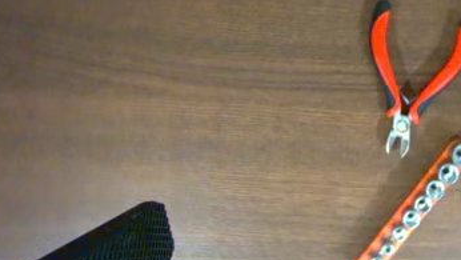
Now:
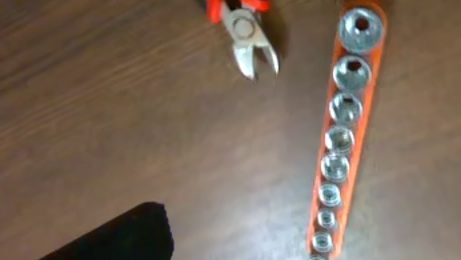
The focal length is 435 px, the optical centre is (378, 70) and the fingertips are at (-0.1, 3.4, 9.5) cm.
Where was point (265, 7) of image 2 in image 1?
[417, 122]
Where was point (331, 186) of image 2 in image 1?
[402, 228]
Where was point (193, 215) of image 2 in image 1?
[281, 218]
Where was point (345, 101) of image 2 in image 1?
[436, 186]
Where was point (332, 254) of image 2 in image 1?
out of view
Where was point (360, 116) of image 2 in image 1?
[439, 197]
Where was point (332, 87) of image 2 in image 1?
[431, 175]
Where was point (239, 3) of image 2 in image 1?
[407, 113]
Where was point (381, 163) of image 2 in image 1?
[421, 234]
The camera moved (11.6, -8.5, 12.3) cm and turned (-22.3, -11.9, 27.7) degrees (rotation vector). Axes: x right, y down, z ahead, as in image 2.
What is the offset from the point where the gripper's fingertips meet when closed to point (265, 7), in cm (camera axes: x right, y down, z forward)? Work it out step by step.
In image 1: (417, 122)
Lens distortion: small
With the camera's turn undone = (417, 122) rotated by (22.3, 11.9, -27.7) degrees = (491, -96)
Shift in x = 491 - 265 = 226 px
Pixels from centre = 491 - 378 = 113 px
Depth = (focal length · move right - pixels from centre · move ahead) / shift = (435 · 11.6 - 113 · 12.3) / 226 = (5046 - 1389.9) / 226 = 3656.1 / 226 = 16.2 cm
Right of the camera = (x - centre x) · depth / focal length = (265 - 378) · 16.2 / 435 = -4.2 cm
Down from the camera = (y - centre y) · depth / focal length = (7 - 70) · 16.2 / 435 = -2.3 cm
From the fingertips = (right, down, depth) - fingertips = (-4.2, -2.3, 16.2) - (-0.1, 3.4, 9.5) = (-4.1, -5.7, 6.7) cm
Between the fingers? no
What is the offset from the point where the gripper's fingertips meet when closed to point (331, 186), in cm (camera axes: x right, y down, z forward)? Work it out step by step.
In image 1: (402, 228)
Lens distortion: small
With the camera's turn undone = (402, 228) rotated by (22.3, 11.9, -27.7) degrees = (520, 10)
Shift in x = 520 - 331 = 189 px
Pixels from centre = 520 - 378 = 142 px
Depth = (focal length · move right - pixels from centre · move ahead) / shift = (435 · 11.6 - 142 · 12.3) / 189 = (5046 - 1746.6) / 189 = 3299.4 / 189 = 17.5 cm
Right of the camera = (x - centre x) · depth / focal length = (331 - 378) · 17.5 / 435 = -1.9 cm
Down from the camera = (y - centre y) · depth / focal length = (186 - 70) · 17.5 / 435 = 4.7 cm
From the fingertips = (right, down, depth) - fingertips = (-1.9, 4.7, 17.5) - (-0.1, 3.4, 9.5) = (-1.8, 1.3, 8.0) cm
Between the fingers? no
